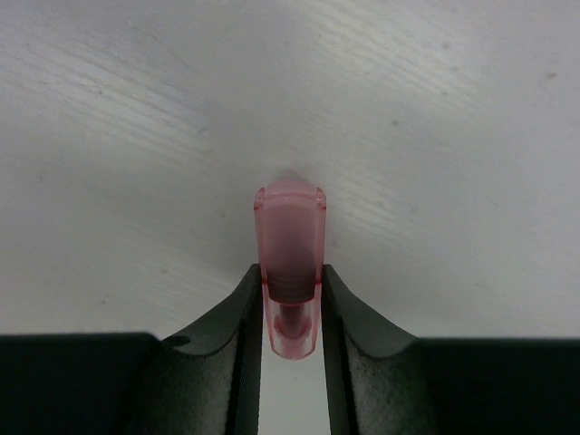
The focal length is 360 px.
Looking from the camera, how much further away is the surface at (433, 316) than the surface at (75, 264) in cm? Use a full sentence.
The offset in depth of the surface at (433, 316) relative to the surface at (75, 264) is 2.5 cm.
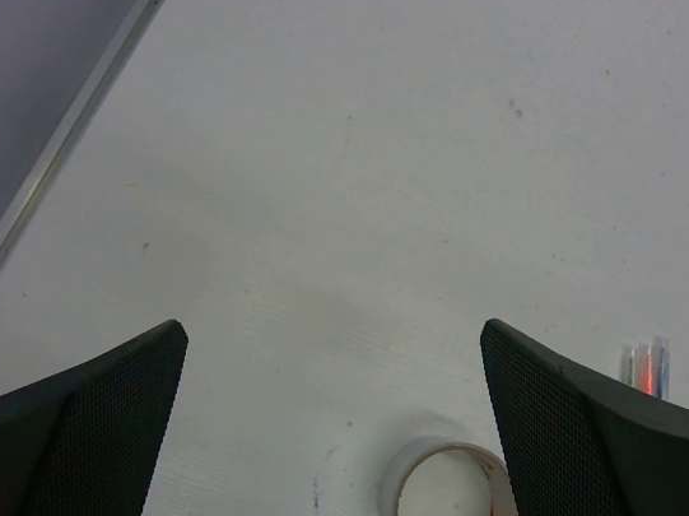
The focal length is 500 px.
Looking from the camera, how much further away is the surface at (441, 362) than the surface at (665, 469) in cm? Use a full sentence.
The offset in depth of the surface at (441, 362) relative to the surface at (665, 469) is 29.9 cm.
